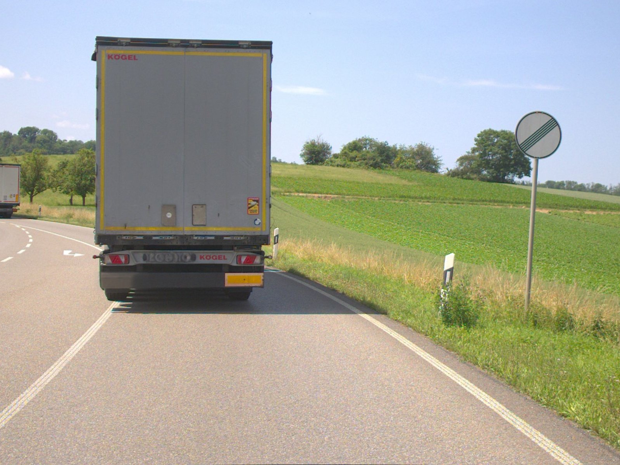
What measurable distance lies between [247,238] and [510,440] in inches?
401

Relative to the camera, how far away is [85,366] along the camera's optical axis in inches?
501

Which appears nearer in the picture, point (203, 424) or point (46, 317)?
point (203, 424)

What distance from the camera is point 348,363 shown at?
43.7ft

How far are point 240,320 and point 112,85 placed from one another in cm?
374

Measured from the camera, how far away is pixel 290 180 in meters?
18.7

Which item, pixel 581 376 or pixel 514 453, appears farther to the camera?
pixel 581 376

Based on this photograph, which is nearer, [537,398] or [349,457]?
[349,457]

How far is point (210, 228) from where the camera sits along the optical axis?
743 inches

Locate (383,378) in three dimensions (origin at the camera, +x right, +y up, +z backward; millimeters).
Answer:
(674, -1340, -12233)

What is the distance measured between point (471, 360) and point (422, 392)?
8.45 feet

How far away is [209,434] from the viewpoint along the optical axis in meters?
9.03

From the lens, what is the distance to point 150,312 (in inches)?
755

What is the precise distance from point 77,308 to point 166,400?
975 centimetres

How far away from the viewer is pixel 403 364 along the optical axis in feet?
44.0

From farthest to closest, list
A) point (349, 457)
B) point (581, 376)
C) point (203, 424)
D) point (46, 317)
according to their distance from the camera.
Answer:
1. point (46, 317)
2. point (581, 376)
3. point (203, 424)
4. point (349, 457)

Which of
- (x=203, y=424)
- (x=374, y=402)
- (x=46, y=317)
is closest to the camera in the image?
(x=203, y=424)

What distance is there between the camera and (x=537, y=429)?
9443 mm

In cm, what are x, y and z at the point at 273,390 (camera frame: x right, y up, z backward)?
(-31, -135, -1143)

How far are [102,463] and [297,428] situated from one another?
5.91 feet

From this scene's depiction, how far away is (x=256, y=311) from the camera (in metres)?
19.8

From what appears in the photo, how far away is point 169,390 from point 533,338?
509 cm

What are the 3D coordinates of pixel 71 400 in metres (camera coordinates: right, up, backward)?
(-1.91, -1.34, -10.63)
